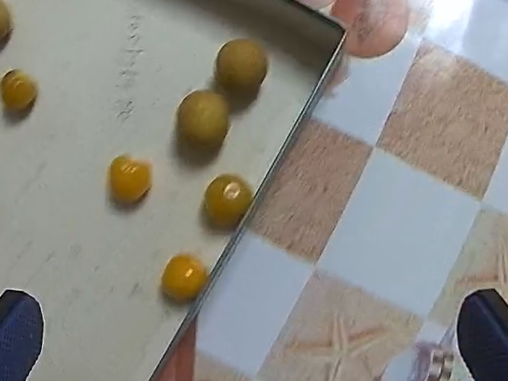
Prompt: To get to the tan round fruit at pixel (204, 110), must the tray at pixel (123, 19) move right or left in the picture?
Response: Right

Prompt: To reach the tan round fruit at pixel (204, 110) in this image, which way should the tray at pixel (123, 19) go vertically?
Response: Down

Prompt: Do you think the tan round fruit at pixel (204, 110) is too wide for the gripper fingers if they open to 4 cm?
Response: No

